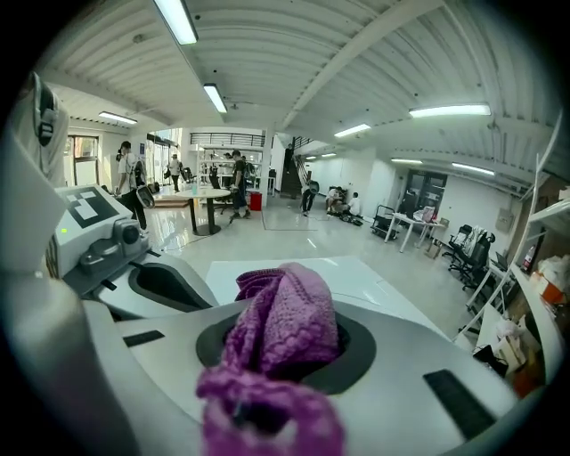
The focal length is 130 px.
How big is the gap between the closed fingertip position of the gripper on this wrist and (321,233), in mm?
3038

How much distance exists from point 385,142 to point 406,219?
292.0 centimetres

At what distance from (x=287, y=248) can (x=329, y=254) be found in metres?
0.743

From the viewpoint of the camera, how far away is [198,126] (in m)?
3.216

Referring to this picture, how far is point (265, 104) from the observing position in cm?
261.1

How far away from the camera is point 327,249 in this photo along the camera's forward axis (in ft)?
7.921

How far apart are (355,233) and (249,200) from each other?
10.759 feet

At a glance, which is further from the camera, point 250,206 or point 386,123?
point 250,206

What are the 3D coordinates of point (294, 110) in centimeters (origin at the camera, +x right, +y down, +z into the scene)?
(13.7, -285.6, 261.8)

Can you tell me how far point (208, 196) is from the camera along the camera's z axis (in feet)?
6.728

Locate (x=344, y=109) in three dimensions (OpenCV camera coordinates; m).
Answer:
(1.251, -2.688, 2.303)

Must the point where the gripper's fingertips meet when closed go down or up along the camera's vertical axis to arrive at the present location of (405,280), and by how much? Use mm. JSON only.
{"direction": "down", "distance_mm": 791}

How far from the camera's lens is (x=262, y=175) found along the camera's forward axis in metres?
4.236

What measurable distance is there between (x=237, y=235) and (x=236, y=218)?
3.057 ft

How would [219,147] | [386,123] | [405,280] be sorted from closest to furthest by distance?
[405,280] → [386,123] → [219,147]

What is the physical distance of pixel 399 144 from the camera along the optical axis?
318.3 cm

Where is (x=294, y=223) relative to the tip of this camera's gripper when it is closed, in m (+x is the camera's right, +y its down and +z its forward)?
(0.154, -0.186, 3.319)

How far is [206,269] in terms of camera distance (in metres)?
1.587

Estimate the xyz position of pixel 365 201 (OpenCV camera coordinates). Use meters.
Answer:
(2.870, -1.026, 4.563)

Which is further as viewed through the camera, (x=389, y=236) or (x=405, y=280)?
(x=389, y=236)

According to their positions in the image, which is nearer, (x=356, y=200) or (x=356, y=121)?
(x=356, y=121)

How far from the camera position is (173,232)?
224.8cm

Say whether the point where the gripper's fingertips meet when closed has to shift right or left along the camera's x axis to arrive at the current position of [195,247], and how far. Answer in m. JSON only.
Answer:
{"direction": "left", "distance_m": 1.554}

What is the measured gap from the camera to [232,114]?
3.099 metres

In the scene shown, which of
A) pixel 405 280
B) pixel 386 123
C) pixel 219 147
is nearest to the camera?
pixel 405 280

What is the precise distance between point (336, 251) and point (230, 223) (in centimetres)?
236.3

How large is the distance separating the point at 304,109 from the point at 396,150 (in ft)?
12.108
